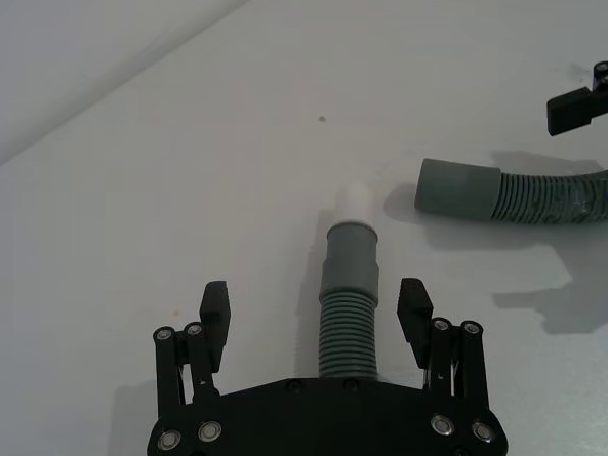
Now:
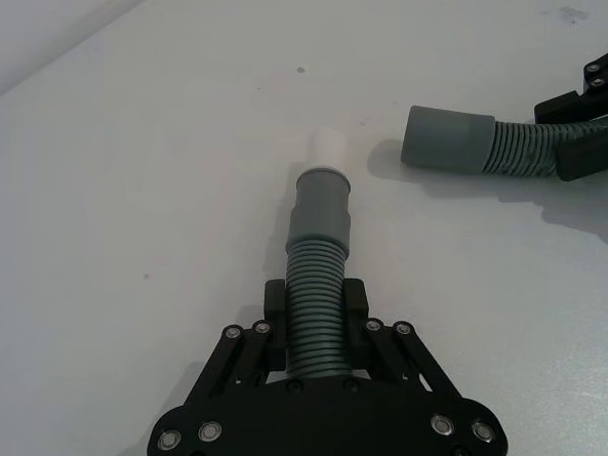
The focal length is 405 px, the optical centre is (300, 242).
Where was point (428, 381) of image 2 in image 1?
on the gripper
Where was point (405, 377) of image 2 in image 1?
on the gripper
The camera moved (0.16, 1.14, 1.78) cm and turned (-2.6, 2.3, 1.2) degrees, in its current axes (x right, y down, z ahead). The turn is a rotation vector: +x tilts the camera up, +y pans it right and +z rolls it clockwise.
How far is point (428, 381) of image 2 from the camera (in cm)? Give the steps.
Match in image 1: it moves with the camera, so can't triangulate
Depth ~ 10.4 cm
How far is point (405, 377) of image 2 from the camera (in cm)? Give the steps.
Match in image 1: it moves with the camera, so can't triangulate
Depth ~ 10.7 cm
